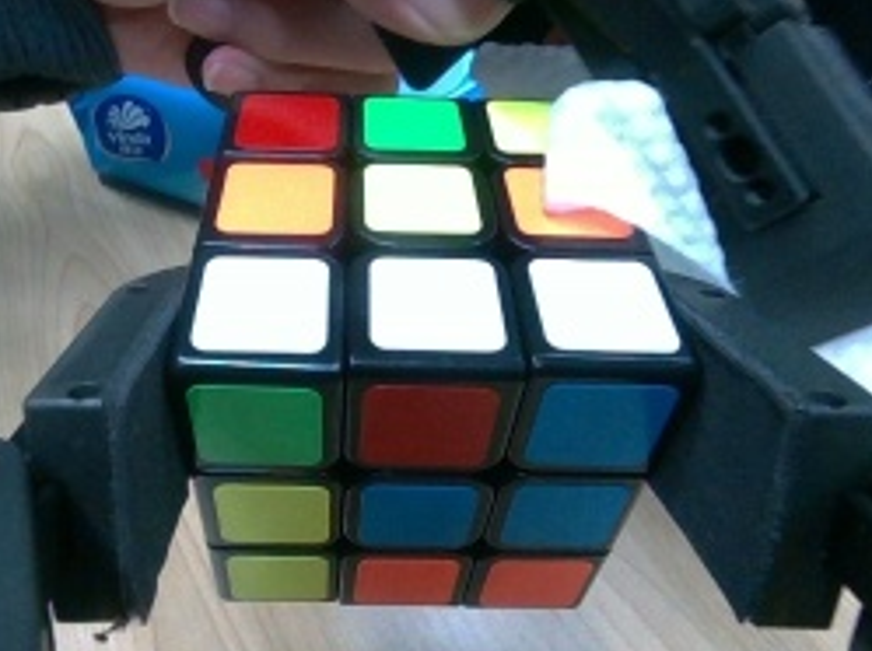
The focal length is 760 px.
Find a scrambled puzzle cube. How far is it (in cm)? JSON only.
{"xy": [436, 365], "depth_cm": 7.8}
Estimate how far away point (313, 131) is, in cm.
10.4
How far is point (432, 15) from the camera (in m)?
0.12
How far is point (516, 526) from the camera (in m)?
0.10
